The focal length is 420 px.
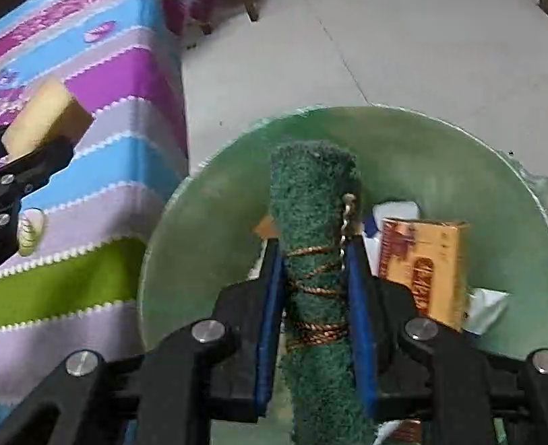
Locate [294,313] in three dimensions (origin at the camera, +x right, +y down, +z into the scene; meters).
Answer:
(0.005, 0.025, 0.113)

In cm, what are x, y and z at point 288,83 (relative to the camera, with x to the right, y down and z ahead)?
(4.2, -42.7, 122.8)

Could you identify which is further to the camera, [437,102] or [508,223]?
[437,102]

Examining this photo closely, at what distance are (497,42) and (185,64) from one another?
1090mm

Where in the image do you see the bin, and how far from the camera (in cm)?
(193, 247), 26.7 cm

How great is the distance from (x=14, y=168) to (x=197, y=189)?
0.12 m

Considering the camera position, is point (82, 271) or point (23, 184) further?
point (82, 271)

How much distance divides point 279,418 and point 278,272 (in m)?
0.18

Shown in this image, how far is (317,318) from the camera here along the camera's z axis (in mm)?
110

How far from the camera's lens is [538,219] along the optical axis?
18.6 cm

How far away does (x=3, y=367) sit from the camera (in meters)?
0.24

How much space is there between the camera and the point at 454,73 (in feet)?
3.46

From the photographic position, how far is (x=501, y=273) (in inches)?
9.41

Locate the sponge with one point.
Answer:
(44,116)

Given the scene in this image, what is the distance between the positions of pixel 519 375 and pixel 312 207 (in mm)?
73

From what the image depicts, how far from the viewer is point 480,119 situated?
968 millimetres

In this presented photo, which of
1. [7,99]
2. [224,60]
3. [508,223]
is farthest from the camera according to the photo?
[224,60]

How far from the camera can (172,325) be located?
0.775 feet

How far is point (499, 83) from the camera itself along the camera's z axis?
991 mm
